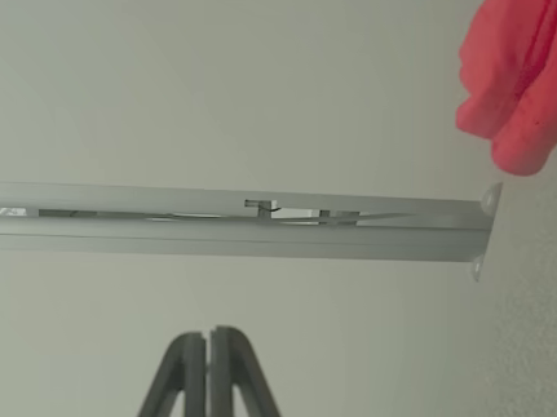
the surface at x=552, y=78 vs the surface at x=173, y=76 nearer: surface at x=552, y=78
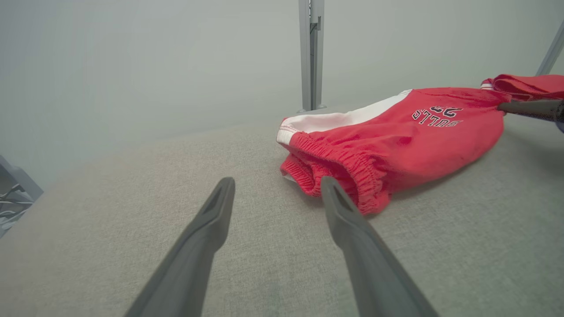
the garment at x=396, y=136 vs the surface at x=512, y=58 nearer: garment at x=396, y=136
